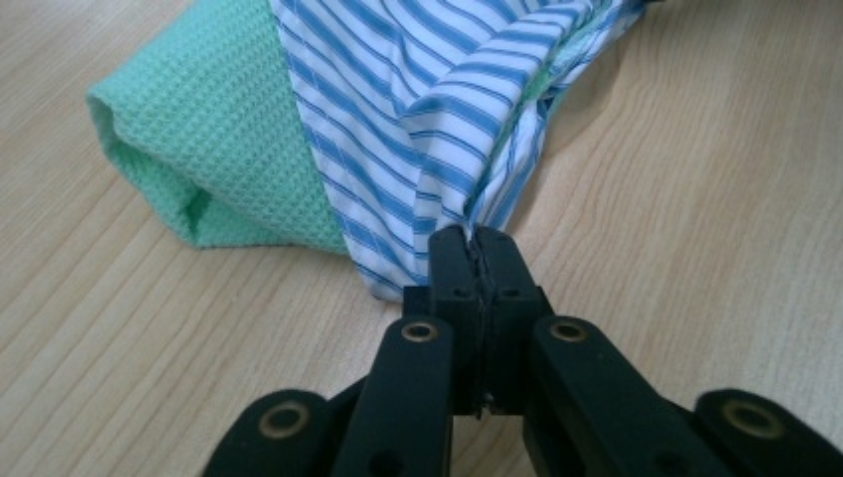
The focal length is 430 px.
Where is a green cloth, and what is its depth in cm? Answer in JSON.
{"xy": [193, 114], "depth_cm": 11.0}
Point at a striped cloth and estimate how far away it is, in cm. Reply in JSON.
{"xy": [448, 110], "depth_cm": 10.2}
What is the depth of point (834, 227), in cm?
11.5
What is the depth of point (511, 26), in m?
0.124
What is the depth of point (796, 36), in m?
0.141
